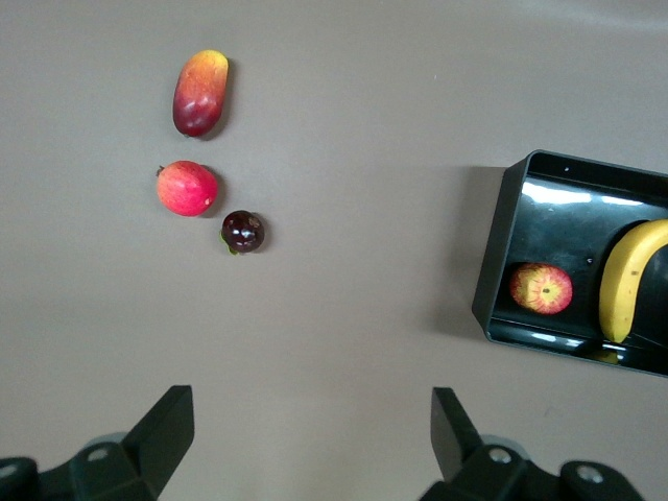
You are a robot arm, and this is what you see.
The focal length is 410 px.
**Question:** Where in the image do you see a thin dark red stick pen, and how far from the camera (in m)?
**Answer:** No thin dark red stick pen in this image

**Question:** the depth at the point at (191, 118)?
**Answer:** Approx. 0.550 meters

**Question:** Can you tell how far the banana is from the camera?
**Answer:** Approx. 0.548 meters

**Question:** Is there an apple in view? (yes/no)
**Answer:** Yes

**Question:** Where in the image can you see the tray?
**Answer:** (499, 261)

